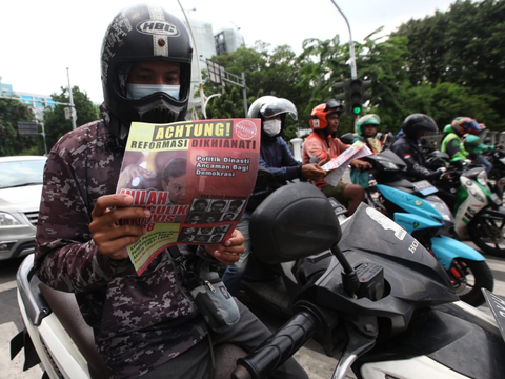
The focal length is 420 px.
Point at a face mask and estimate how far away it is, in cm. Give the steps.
Position in the image: (150, 90)
Edges: (126, 91), (180, 88)
Size in pixels = sqrt((180 - 126)**2 + (91 - 88)**2) = 54 px
Actual size ~ 15.1 cm
Depth = focal length * actual size / size in pixels = 420 * 15.1 / 54 = 117.4 cm
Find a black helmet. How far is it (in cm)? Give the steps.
Position in the image: (144, 46)
Edges: (144, 4), (144, 121)
Size in pixels = 121 - 4 = 117 px
Actual size ~ 32.5 cm
Depth = focal length * actual size / size in pixels = 420 * 32.5 / 117 = 116.7 cm
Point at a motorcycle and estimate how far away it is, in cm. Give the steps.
Position in the image: (427, 224)
Edges: (369, 156), (484, 301)
Size in pixels = sqrt((484 - 369)**2 + (301 - 156)**2) = 185 px
Actual size ~ 120.8 cm
Depth = focal length * actual size / size in pixels = 420 * 120.8 / 185 = 274.2 cm
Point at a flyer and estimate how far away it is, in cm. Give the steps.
Position in the image: (188, 181)
Edges: (127, 250), (249, 119)
Size in pixels = sqrt((249 - 127)**2 + (250 - 119)**2) = 179 px
Actual size ~ 36.9 cm
Depth = focal length * actual size / size in pixels = 420 * 36.9 / 179 = 86.6 cm
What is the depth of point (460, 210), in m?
3.639
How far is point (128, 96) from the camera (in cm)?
118.5
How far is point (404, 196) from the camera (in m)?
2.922
